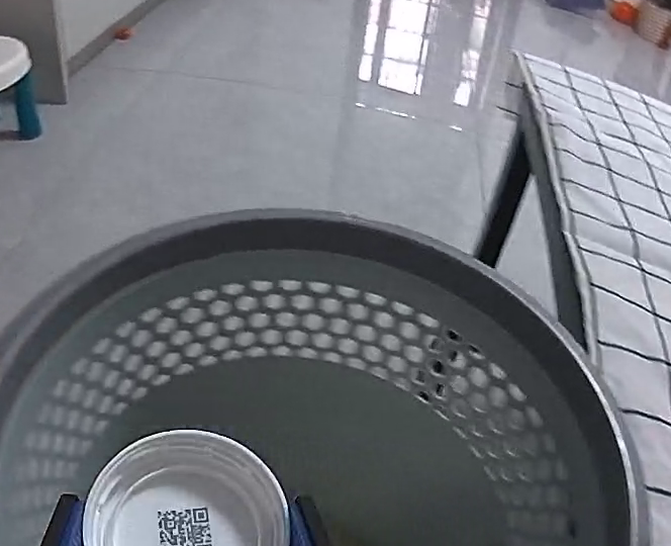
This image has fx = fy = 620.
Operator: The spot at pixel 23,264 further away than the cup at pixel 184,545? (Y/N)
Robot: Y
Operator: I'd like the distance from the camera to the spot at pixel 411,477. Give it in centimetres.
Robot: ~35.3 cm
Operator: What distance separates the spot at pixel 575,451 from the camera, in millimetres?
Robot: ~248 mm
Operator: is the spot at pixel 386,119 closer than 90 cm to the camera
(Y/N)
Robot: N
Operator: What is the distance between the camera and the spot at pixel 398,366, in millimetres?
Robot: ~333 mm
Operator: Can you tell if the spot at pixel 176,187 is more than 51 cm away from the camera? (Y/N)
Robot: Y
